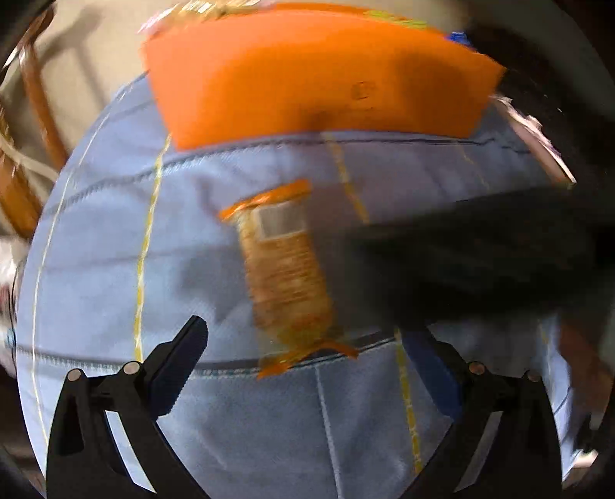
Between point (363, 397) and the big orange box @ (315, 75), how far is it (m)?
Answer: Measured point to point, the big orange box @ (315, 75) and point (363, 397) are 0.212 meters apart.
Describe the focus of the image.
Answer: The image is soft overall, with a dark, heavily blurred shape on the right side.
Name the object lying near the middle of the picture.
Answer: A wrapped snack bar or packet
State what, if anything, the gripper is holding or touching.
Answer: The gripper's jaws are open and not holding anything.
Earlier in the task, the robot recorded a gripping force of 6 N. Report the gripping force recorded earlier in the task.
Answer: 6 N
